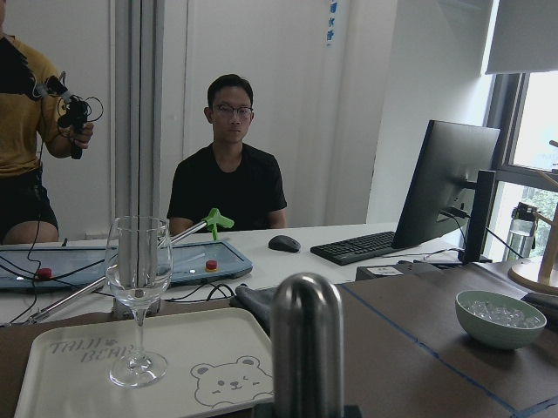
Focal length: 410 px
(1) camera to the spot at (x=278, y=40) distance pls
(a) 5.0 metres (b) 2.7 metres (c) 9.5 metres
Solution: b
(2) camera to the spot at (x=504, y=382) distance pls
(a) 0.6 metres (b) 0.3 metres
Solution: a
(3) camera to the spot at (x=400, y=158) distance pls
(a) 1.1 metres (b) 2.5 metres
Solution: b
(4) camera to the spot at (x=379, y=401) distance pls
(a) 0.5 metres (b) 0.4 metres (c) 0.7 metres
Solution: a
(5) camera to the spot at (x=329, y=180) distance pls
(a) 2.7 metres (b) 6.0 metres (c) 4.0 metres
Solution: a
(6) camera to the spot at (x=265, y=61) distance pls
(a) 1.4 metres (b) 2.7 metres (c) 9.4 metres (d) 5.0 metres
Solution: b
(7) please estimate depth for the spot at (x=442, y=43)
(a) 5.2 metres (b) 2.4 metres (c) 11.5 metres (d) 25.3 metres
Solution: b
